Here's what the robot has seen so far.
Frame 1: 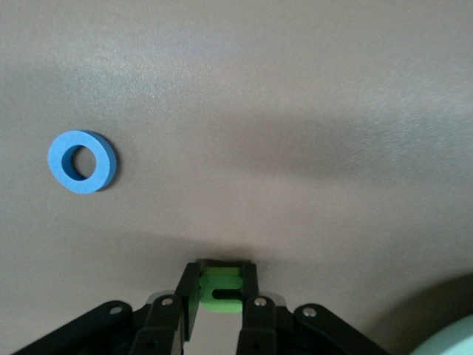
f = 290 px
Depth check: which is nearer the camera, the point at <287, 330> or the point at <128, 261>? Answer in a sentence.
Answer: The point at <287, 330> is closer to the camera.
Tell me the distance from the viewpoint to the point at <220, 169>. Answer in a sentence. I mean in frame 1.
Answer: That's 14.7 centimetres.
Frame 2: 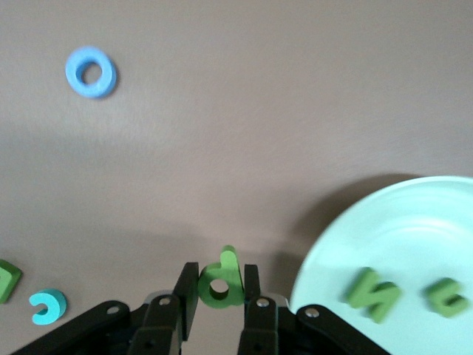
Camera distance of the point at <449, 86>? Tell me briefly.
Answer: Roughly 20.5 centimetres from the viewpoint.
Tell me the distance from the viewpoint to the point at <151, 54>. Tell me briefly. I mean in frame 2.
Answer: Approximately 20.3 centimetres.
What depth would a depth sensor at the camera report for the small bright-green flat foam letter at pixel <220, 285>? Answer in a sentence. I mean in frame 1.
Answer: Its depth is about 14.6 centimetres.
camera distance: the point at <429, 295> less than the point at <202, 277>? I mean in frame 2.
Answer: No
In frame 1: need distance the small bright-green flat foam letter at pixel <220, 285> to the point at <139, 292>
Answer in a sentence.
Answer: That's roughly 5.4 centimetres.
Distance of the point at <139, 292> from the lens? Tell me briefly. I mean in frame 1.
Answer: Approximately 16.6 centimetres.
